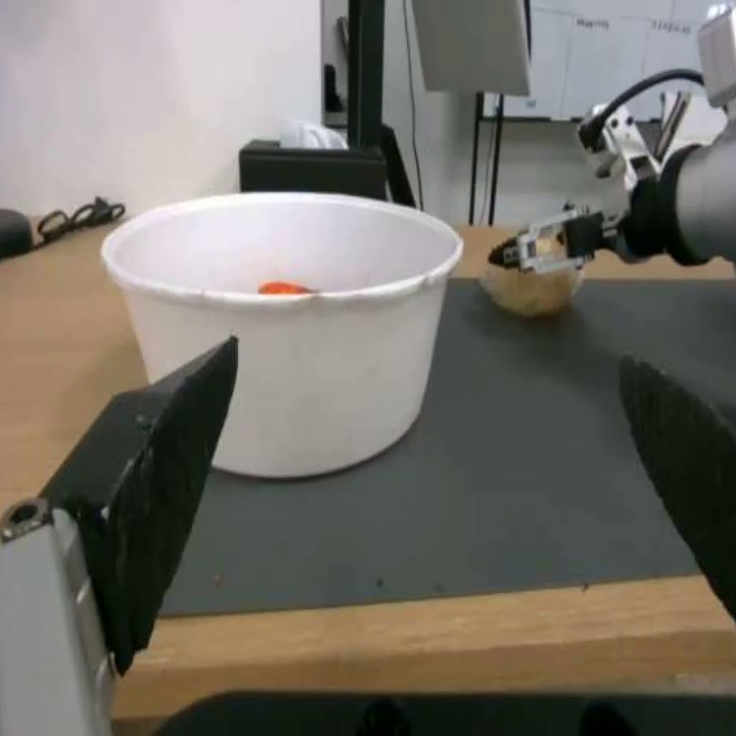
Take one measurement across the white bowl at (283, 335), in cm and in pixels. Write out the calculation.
Physical size ≈ 17.2 cm
Edge pixels: (136, 335), (434, 335)
Size in pixels = 434 - 136 = 298 px
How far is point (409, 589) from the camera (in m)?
0.239
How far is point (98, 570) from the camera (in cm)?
7.8
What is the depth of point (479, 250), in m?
0.705
